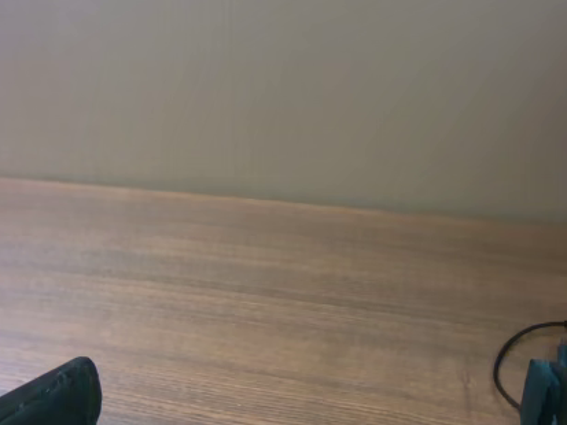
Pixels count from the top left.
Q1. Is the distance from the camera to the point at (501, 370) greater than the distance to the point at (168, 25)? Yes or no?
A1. No

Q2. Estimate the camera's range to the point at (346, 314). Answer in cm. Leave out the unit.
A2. 41.0

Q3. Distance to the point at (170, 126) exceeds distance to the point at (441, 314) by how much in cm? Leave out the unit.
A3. 24.9

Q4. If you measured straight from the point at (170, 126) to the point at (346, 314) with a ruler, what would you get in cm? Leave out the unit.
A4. 39.5

